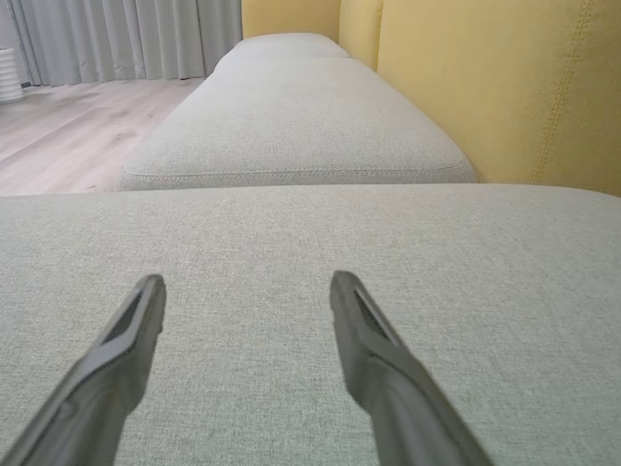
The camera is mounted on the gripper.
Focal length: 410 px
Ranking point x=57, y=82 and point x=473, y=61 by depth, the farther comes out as point x=57, y=82.
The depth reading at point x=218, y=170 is 0.602 meters.
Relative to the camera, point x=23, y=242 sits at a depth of 0.310 meters.
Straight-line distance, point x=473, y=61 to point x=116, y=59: 3.586 meters.
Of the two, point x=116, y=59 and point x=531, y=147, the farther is point x=116, y=59.
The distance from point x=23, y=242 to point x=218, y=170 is 0.325 meters.
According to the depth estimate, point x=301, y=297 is 0.264 meters from the camera.
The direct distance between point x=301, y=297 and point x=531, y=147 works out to 0.460 meters.
